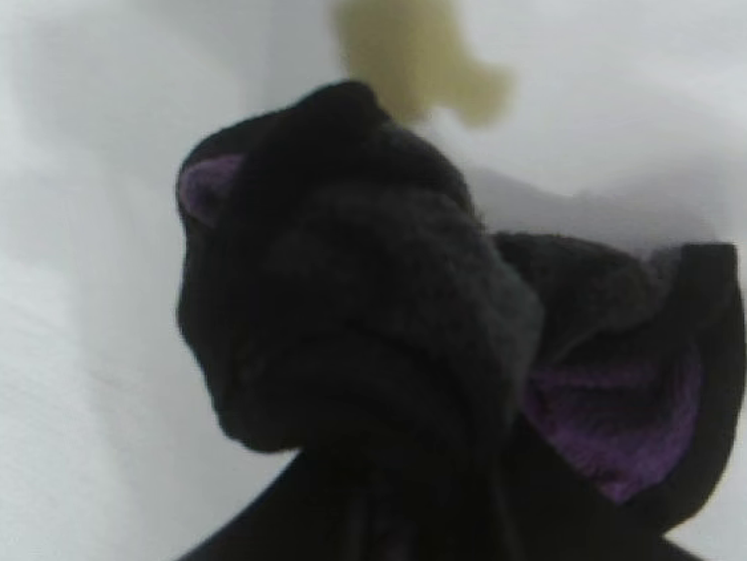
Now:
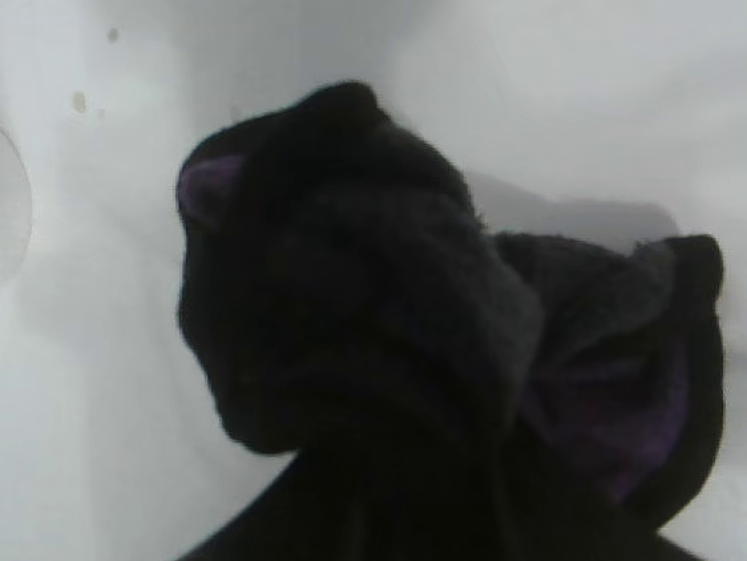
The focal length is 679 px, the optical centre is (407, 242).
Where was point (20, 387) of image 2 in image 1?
out of view
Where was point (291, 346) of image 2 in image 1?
moved
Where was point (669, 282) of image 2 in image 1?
moved
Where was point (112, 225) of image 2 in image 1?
out of view
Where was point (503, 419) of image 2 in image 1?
on the gripper
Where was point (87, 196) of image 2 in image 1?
out of view
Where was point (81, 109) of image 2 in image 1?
out of view
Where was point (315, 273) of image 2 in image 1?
moved
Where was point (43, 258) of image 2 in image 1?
out of view
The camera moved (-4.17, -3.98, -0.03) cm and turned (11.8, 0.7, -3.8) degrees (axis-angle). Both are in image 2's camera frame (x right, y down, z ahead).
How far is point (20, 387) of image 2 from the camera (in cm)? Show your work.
In image 1: out of view, so can't triangulate
Depth by eye ≈ 19.3 cm
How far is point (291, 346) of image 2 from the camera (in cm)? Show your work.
In image 1: it moved, so can't triangulate
Depth by eye ≈ 8.7 cm
